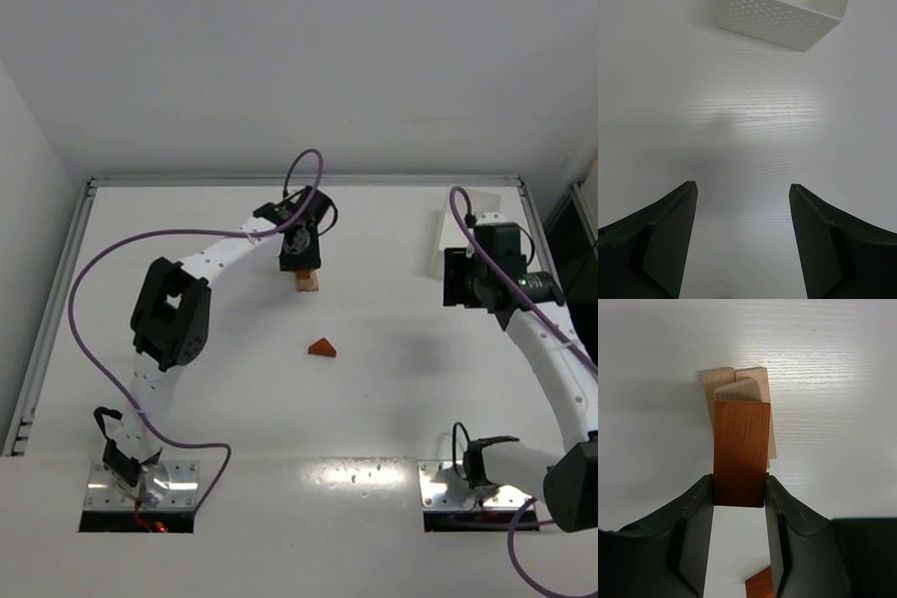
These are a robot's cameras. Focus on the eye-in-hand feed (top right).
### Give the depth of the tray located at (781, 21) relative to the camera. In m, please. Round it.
0.25 m.

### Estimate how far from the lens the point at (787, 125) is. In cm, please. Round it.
32 cm.

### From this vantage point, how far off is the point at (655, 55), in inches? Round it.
12 in.

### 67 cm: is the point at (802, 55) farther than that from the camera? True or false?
False.

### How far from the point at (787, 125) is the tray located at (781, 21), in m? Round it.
0.13 m.

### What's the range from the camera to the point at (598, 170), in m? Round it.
0.30 m.

